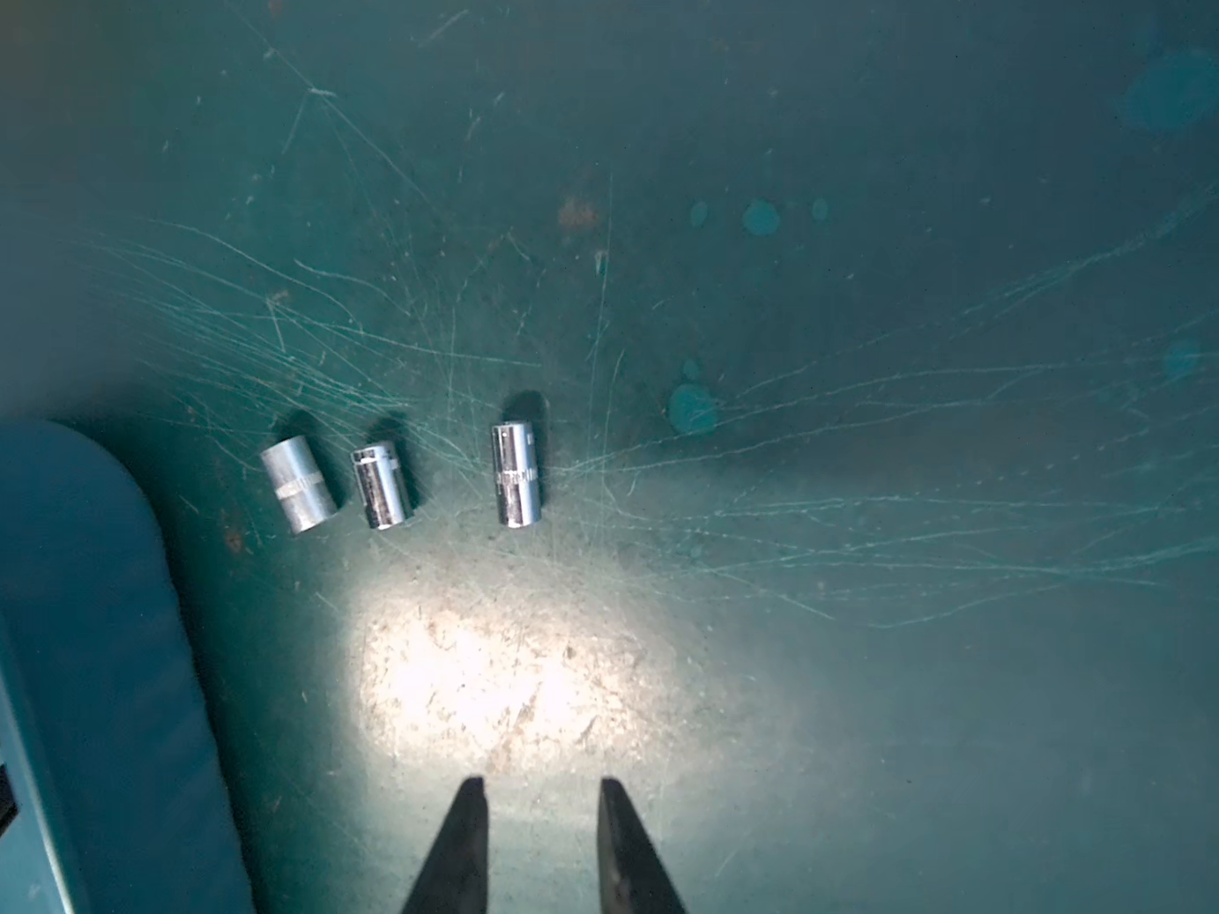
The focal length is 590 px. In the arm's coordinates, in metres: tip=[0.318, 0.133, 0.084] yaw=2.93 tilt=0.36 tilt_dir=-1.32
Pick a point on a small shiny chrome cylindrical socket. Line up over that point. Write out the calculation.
Small shiny chrome cylindrical socket: at (296, 479)
Going straight down, the gripper lands at: (570, 651)
Error right in the picture ≈ -0.075 m
Error up in the picture ≈ 0.045 m
Picture right, in the arm's axes = (cos(yaw), sin(yaw)) = (cos(2.93), sin(2.93)) = (-0.978, 0.210)
Picture up, in the arm's axes = (-sin(yaw), cos(yaw)) = (-0.210, -0.978)
Move = error right · picture right + error up · picture up = -0.075 · (-0.978, 0.210) + 0.045 · (-0.210, -0.978) = (0.064, -0.060) m
Goal = tip + move = (0.318, 0.133) + (0.064, -0.060) = (0.382, 0.073) m
Distance to move = √(0.064² + (-0.060)²) = 0.088 m
Lined up to begin with (within 0.02 m)? 0.088 ≥ 0.02, so no
